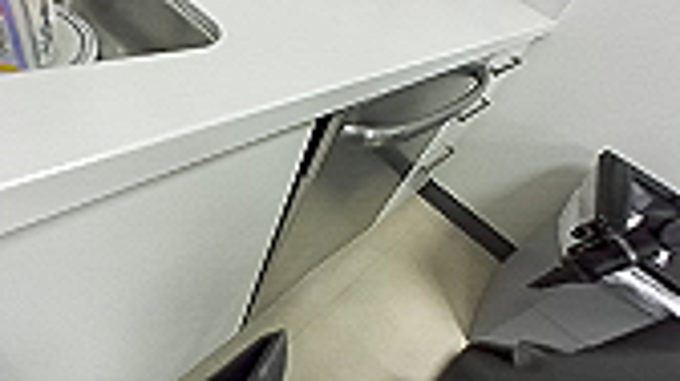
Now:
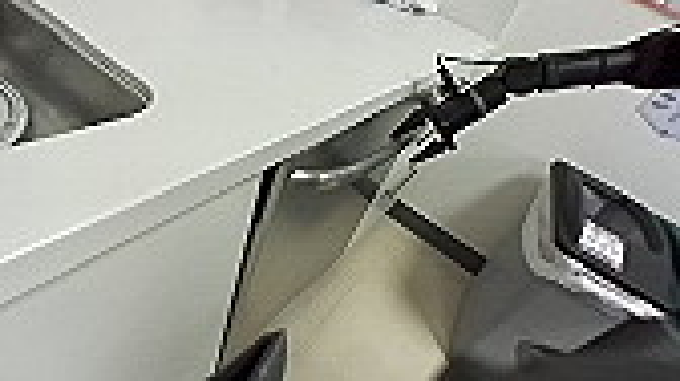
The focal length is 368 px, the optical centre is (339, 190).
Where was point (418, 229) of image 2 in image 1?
[450, 211]
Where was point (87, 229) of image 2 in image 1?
[163, 142]
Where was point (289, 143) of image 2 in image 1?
[345, 93]
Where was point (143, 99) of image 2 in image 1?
[211, 36]
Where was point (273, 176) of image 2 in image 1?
[326, 125]
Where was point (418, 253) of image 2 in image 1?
[447, 235]
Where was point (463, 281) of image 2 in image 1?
[489, 267]
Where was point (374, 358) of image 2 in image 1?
[393, 330]
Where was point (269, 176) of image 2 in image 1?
[322, 124]
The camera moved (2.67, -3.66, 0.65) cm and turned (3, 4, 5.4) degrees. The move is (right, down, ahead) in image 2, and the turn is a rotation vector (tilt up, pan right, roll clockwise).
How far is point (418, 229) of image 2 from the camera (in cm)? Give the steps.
Same point in image 1: (450, 211)
Lens distortion: small
Corrected for the turn = (450, 211) rotated by (-3, -4, -5.4) degrees = (425, 221)
Disparity in y = 221 - 229 = -8 px, too small to triangulate
Depth ≈ 172.7 cm
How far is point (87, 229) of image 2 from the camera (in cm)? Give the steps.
Same point in image 1: (163, 142)
Lens distortion: small
Corrected for the turn = (163, 142) rotated by (-3, -4, -5.4) degrees = (128, 179)
Disparity in y = 179 - 229 = -50 px
Pixels from centre = 179 - 190 = -11 px
Depth = (focal length × move down - pixels from centre × move ahead) / disparity = (368 × (-3.66) - (-11) × 0.65) / (-50) = (-1346.88 - (-7.15)) / (-50) = -1339.73 / (-50) = 26.8 cm
